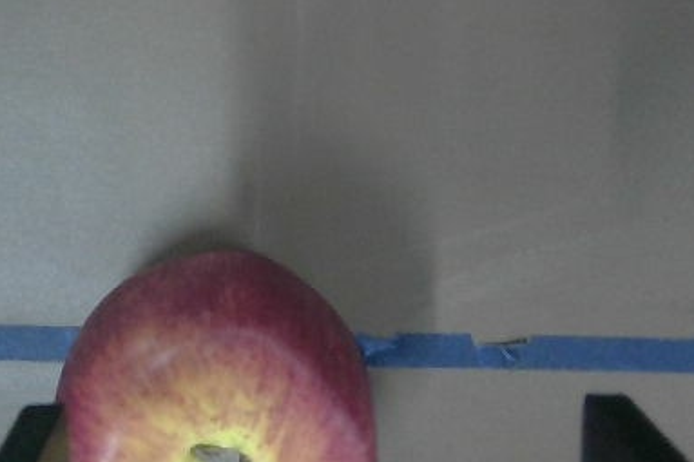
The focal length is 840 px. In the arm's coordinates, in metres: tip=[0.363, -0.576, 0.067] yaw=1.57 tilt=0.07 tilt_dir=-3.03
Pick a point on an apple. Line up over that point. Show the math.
Apple: pixel (214, 386)
Going straight down, the gripper lands at: (316, 401)
Offset right in the image ~ -0.020 m
Offset up in the image ~ 0.004 m
Image right, in the arm's axes = (cos(yaw), sin(yaw)) = (cos(1.57), sin(1.57)) = (0.001, 1.000)
Image up, in the arm's axes = (-sin(yaw), cos(yaw)) = (-1.000, 0.001)
Move = offset right * image right + offset up * image up = -0.020 * (0.001, 1.000) + 0.004 * (-1.000, 0.001) = (-0.004, -0.020) m
New position = tip + move = (0.363, -0.576) + (-0.004, -0.020) = (0.359, -0.596) m
Length of the move = sqrt((-0.004)**2 + (-0.020)**2) = 0.02040 m
Lined up before the move (within 0.02 m)? 0.02040 >= 0.02, so no
